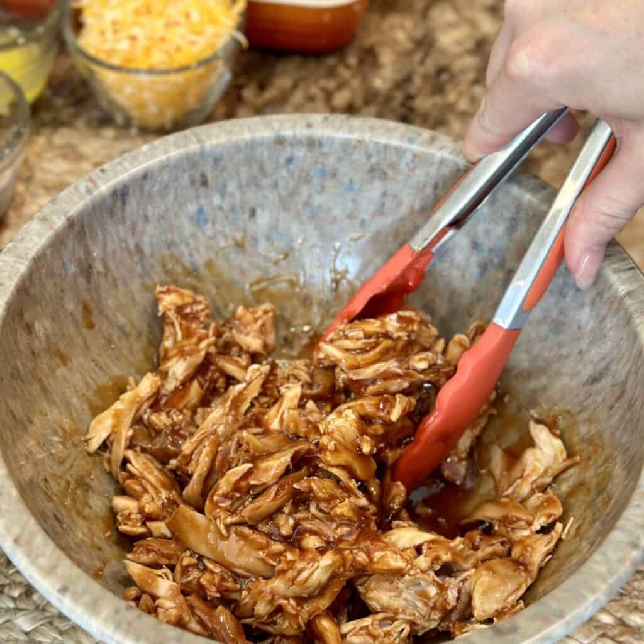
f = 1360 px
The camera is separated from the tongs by 574 mm.
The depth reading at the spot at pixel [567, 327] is 599 mm.
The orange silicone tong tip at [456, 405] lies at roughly 583 mm from the camera.
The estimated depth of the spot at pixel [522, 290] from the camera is 574 mm.
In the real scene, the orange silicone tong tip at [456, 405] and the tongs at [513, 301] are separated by 51 mm, point to point.
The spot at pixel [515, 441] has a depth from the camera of 613 mm.
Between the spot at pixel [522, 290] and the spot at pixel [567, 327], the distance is 38 mm.
